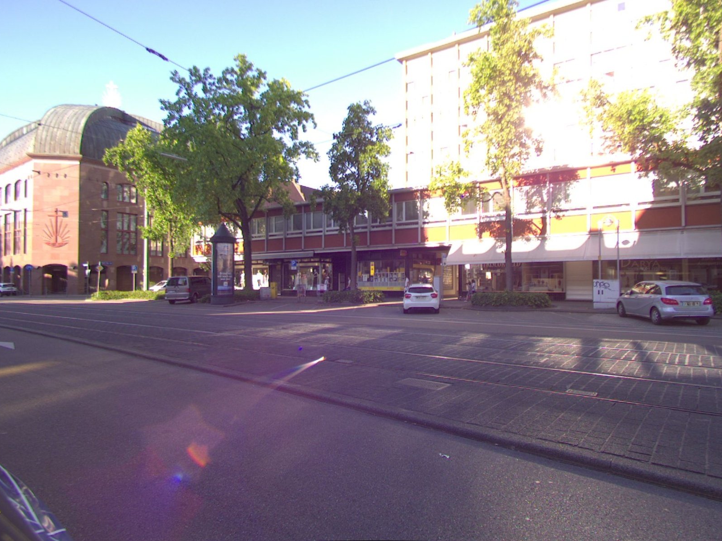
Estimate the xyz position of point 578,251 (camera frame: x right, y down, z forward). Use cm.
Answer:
(1242, -106, 2524)

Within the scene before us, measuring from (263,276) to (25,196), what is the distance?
31830 millimetres

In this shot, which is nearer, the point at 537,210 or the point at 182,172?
the point at 537,210

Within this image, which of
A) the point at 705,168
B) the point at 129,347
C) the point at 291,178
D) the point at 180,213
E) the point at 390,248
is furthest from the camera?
the point at 180,213

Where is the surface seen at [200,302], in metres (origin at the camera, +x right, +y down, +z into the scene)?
(-11.15, 2.15, 31.78)

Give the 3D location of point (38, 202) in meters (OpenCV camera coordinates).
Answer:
(-38.15, -7.87, 54.74)

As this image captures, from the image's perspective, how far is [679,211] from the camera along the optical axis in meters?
22.8

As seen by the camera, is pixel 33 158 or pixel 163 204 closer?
pixel 163 204

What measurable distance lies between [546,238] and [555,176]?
365 centimetres

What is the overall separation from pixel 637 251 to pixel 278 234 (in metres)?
28.0

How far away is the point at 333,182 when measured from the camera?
94.0 ft

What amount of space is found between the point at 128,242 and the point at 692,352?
64.1 m

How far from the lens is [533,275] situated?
31.4 meters

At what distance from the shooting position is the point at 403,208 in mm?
33160

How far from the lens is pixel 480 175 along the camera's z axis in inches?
952

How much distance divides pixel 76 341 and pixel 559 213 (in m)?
24.9

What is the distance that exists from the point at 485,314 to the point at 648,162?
1228cm

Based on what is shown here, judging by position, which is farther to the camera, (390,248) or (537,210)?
(390,248)

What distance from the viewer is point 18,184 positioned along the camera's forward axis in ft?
193

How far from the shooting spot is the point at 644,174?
2391 cm

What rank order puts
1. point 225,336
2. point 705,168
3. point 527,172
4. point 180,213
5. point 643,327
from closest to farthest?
point 225,336 < point 643,327 < point 705,168 < point 527,172 < point 180,213

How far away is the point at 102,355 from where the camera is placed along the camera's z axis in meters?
9.09

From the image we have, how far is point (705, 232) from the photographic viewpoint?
72.8 ft
